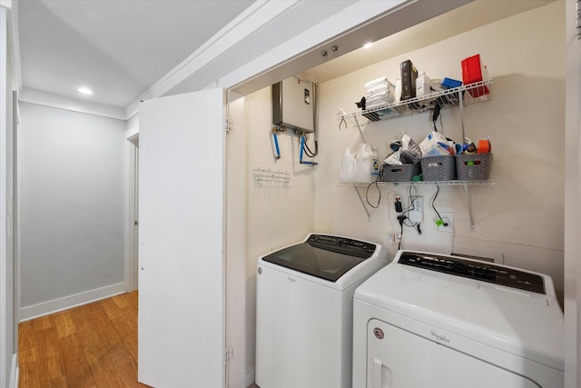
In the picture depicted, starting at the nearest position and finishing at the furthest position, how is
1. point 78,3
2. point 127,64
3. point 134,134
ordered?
1. point 78,3
2. point 127,64
3. point 134,134

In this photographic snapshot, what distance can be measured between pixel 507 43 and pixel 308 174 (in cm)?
158

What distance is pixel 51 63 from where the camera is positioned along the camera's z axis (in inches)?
78.2

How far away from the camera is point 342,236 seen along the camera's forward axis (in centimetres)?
204

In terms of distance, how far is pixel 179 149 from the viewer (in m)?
1.62

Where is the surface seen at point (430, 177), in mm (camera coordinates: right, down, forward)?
(870, -101, 1462)

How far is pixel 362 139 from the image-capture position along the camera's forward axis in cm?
203

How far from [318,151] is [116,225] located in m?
2.82

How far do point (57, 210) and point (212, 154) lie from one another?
251 cm

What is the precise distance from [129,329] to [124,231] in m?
1.30

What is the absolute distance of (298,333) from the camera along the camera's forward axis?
1430 mm

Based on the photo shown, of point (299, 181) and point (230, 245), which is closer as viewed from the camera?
point (230, 245)

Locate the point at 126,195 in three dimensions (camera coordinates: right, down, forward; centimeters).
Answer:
(-218, 2, 313)

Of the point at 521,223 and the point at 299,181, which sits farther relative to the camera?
the point at 299,181

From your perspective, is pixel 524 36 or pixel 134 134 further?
pixel 134 134

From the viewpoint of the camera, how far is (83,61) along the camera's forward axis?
77.0 inches

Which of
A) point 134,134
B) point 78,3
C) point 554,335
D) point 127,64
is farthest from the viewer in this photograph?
point 134,134

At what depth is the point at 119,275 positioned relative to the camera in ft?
10.3

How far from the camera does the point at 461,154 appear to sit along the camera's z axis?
1.39 m

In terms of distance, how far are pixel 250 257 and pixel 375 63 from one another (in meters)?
1.84

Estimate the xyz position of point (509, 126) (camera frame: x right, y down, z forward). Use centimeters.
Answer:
(131, -40, 141)

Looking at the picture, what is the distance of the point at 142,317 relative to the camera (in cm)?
175

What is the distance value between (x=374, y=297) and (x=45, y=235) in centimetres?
348
